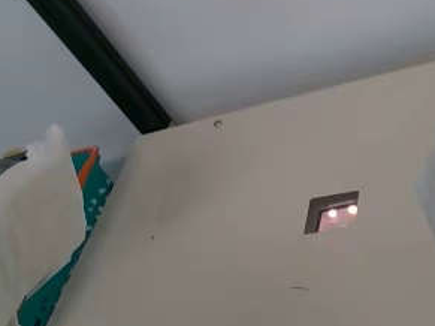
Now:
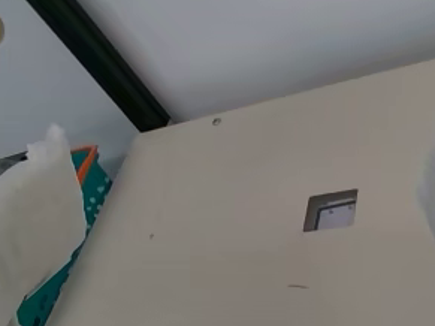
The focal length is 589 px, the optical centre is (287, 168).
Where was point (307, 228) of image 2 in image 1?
[308, 230]
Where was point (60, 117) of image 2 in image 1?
[60, 118]
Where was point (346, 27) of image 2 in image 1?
[347, 29]
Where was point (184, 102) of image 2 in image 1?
[186, 103]
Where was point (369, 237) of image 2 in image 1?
[371, 238]
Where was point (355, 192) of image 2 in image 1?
[356, 193]
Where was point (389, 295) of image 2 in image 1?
[391, 296]
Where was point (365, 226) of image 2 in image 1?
[367, 228]
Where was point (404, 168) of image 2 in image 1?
[405, 169]
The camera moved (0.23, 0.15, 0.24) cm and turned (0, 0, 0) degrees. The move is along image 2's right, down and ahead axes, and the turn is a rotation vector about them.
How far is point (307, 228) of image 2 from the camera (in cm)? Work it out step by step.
Same point in image 1: (308, 230)
Lens distortion: small
With the camera's turn undone = (308, 230) rotated by (0, 0, 0) degrees = (308, 230)
Shift in y = 230 - 228 = 2 px, too small to triangulate
Depth: about 66.3 cm
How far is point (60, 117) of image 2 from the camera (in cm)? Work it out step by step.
Same point in image 1: (60, 118)
Lens distortion: small
With the camera's turn undone = (60, 118) rotated by (0, 0, 0) degrees = (60, 118)
Shift in y = 118 - 117 = 1 px, too small to triangulate
Depth: about 105.8 cm
